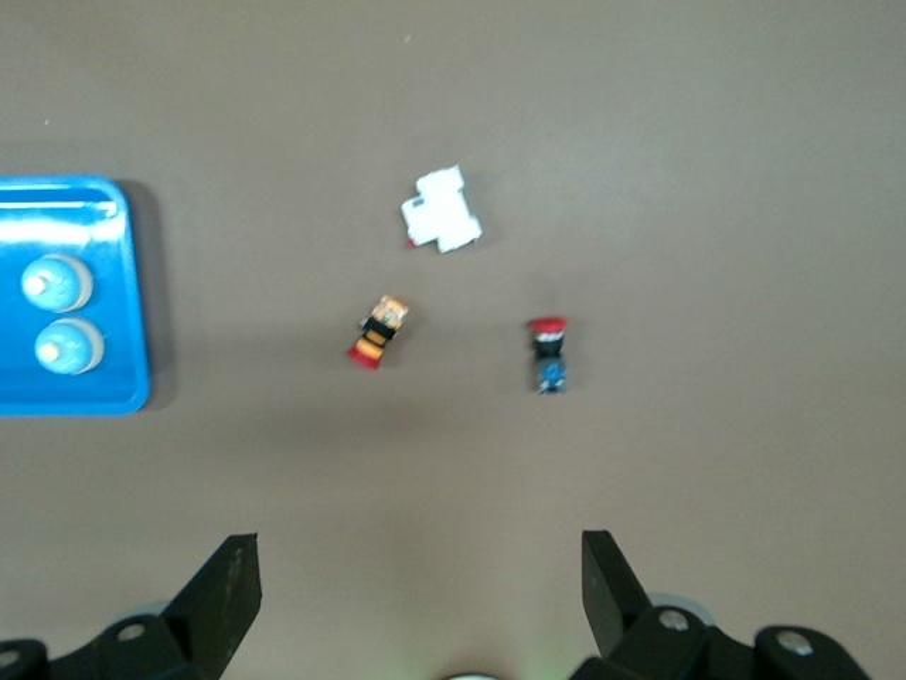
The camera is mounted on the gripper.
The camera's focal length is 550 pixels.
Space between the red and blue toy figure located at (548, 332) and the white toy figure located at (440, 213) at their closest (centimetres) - 10.4 centimetres
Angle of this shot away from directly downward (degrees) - 11°
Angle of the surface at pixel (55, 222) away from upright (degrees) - 90°
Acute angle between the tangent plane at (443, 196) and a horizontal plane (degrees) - 0°
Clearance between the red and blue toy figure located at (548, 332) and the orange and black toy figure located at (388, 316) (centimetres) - 13.1 centimetres
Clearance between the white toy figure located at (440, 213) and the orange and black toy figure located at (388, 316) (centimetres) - 6.1 centimetres
